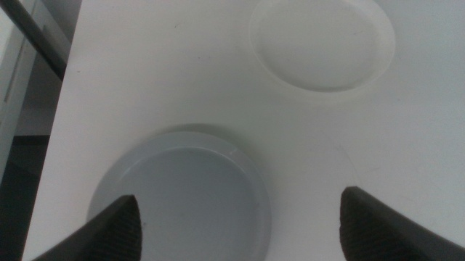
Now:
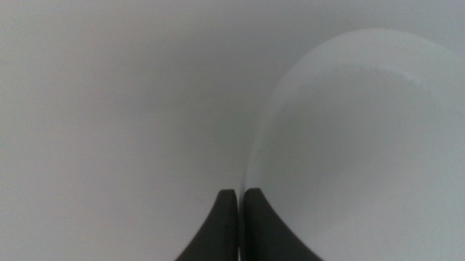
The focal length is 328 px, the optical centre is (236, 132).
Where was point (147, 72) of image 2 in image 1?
[371, 25]
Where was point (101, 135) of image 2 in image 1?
[342, 55]
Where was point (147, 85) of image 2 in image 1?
[371, 32]
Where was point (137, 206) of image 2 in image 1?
[362, 95]
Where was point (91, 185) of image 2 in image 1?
[336, 79]
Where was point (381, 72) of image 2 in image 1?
out of view
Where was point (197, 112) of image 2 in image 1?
[403, 51]
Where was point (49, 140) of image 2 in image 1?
[314, 53]
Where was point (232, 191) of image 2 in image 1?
on the gripper
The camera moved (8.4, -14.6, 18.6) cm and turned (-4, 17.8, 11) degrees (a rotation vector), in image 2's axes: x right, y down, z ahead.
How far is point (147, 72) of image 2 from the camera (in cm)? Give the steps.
In image 1: (371, 25)
Lens distortion: small
Corrected for the turn = (371, 25) rotated by (4, -17.8, -11) degrees = (241, -7)
Shift in x = 241 − 147 = 94 px
Pixels from centre = 241 − 236 = 5 px
Depth = (focal length × move right − pixels from centre × move ahead) ÷ shift = (328 × 8.4 − 5 × 18.6) ÷ 94 = (2755.2 − 93) ÷ 94 = 2662.2 ÷ 94 = 28.3 cm
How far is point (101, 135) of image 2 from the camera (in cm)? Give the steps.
In image 1: (342, 55)
Lens distortion: small
Corrected for the turn = (342, 55) rotated by (4, -17.8, -11) degrees = (220, 25)
Shift in x = 220 − 101 = 119 px
Pixels from centre = 220 − 236 = -16 px
Depth = (focal length × move right − pixels from centre × move ahead) ÷ shift = (328 × 8.4 − (-16) × 18.6) ÷ 119 = (2755.2 − (-297.6)) ÷ 119 = 3052.8 ÷ 119 = 25.7 cm
